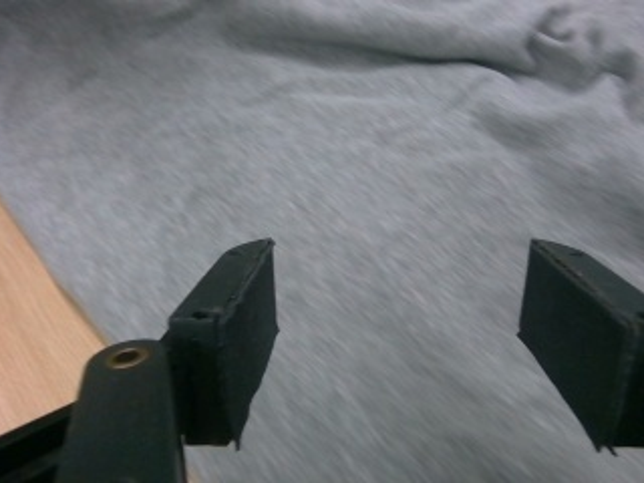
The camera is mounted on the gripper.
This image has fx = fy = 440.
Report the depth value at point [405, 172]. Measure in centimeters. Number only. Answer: 20
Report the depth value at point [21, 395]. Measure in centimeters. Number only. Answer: 16
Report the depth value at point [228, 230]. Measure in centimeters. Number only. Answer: 19
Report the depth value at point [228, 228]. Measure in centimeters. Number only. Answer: 19
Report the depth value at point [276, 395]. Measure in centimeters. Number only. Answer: 15
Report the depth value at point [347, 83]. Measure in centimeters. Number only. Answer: 23
